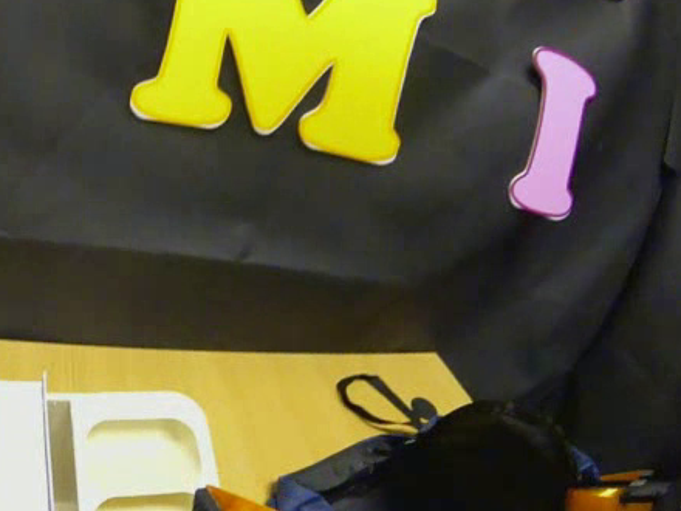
> What distance is the cream bookshelf @ column 144, row 505 from the camera at? Roughly is fine. Answer in a sentence.
The cream bookshelf @ column 144, row 505 is at a depth of 261 millimetres.
> Is pixel column 99, row 425 nearer the camera than pixel column 149, row 50, or is it the reverse? Answer in a sentence.
Between pixel column 99, row 425 and pixel column 149, row 50, the one closer to the camera is pixel column 99, row 425.
> How far into the scene is pixel column 297, row 226, counting from the camera? Roughly is fine. Answer in a sentence.
The distance from the camera to pixel column 297, row 226 is 603 millimetres.
> the depth at pixel column 214, row 85? Roughly is fine. Answer in a sentence.
Measured from the camera, pixel column 214, row 85 is 470 millimetres away.
